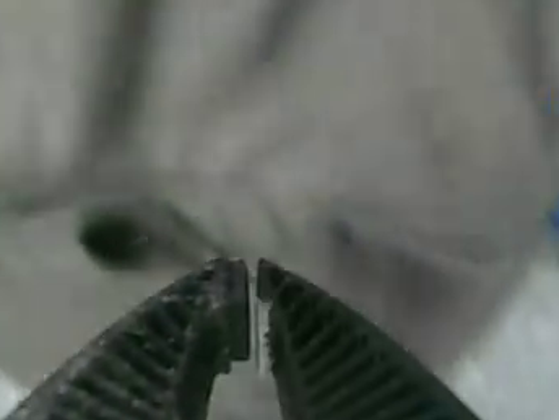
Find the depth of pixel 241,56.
Seen from the camera, pixel 241,56 lies at a depth of 15.6 centimeters.

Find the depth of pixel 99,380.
Seen from the camera, pixel 99,380 lies at a depth of 10.1 centimeters.

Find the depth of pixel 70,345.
Seen from the camera, pixel 70,345 lies at a depth of 17.5 centimeters.

